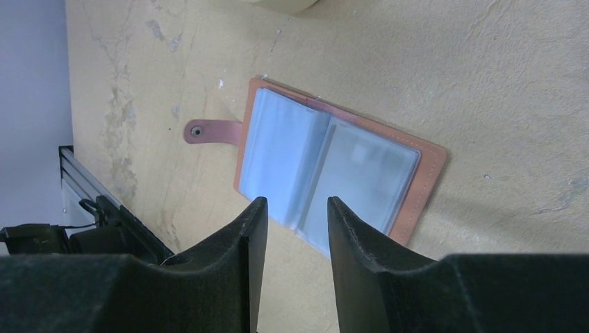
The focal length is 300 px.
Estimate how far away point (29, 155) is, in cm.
55.9
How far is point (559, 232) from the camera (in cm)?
14.3
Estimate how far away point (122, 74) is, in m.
0.39
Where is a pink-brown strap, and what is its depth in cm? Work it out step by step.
Pixel: (203, 131)
Opposite edges: (184, 131), (241, 133)
Apparent size = sqrt((241 - 184)^2 + (133 - 131)^2) = 57 px
True size ≈ 4.9 cm
Distance from the camera = focal length * true size / apparent size = 300 * 4.9 / 57 = 25.8 cm
